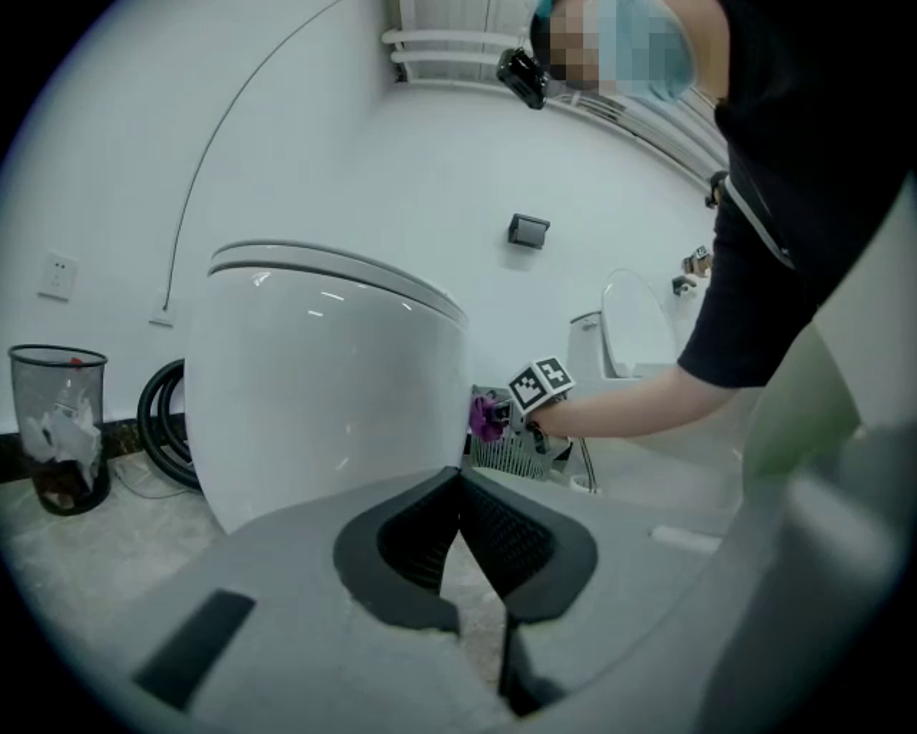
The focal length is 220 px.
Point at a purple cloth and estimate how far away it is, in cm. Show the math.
Position in the image: (489, 432)
Edges: (477, 398), (491, 442)
Size in pixels = √((491 − 477)² + (442 − 398)²) = 46 px
Actual size ≈ 10.3 cm
Depth = focal length × actual size / size in pixels = 220 × 10.3 / 46 = 49.3 cm
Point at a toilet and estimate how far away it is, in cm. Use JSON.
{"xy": [619, 344], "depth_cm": 58.1}
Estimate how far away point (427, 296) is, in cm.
17.8
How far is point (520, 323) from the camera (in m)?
0.941
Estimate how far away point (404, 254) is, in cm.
92.9
